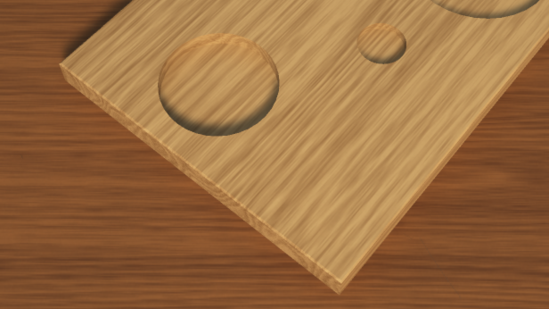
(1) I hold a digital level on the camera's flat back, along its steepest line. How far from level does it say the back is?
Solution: 27 deg
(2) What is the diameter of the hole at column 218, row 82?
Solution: 3 cm
